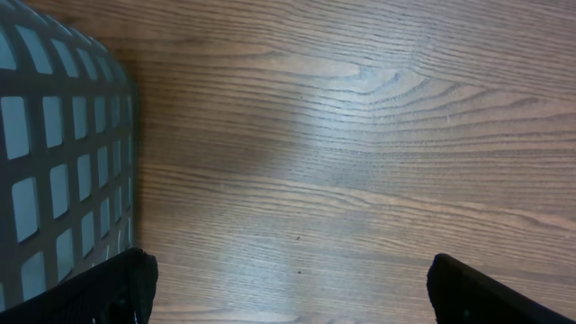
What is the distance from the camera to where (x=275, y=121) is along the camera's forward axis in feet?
0.931

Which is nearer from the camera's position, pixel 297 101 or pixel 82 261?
pixel 82 261

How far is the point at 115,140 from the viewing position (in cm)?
22.4

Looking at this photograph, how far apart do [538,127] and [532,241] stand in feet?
0.433

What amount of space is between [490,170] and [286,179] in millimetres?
215

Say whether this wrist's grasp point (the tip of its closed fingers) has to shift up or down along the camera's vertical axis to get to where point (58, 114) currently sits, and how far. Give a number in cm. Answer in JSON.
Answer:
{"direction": "up", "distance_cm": 5.8}

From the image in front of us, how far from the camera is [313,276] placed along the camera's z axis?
32.8cm

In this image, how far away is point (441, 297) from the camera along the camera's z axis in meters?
0.087

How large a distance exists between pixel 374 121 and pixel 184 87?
0.609 ft

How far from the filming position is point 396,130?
291mm

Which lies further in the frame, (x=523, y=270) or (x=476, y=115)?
(x=523, y=270)

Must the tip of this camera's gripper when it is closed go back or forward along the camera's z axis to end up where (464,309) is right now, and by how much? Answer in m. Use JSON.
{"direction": "back", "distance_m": 0.018}

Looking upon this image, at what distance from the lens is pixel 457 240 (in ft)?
1.065

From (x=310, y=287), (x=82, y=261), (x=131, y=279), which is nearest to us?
(x=131, y=279)

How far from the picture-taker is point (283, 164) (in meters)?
0.295

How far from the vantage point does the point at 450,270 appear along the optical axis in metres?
0.083

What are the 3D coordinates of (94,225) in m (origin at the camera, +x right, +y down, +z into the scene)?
(-0.130, 0.042, 0.193)

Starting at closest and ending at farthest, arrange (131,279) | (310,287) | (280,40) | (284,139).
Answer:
1. (131,279)
2. (280,40)
3. (284,139)
4. (310,287)

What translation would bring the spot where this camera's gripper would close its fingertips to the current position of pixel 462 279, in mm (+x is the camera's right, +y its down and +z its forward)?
(47, -2, -18)

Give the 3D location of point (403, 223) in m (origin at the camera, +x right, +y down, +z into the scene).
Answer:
(0.124, 0.066, 0.316)

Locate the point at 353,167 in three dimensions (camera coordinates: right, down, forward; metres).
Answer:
(0.065, 0.005, 0.298)

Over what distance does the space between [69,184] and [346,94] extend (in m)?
0.227

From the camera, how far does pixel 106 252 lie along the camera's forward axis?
0.217 metres

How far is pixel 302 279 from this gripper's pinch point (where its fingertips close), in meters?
0.253

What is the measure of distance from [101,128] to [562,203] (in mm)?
451

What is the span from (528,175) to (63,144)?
0.406 meters

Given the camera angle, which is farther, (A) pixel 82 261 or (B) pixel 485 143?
(B) pixel 485 143
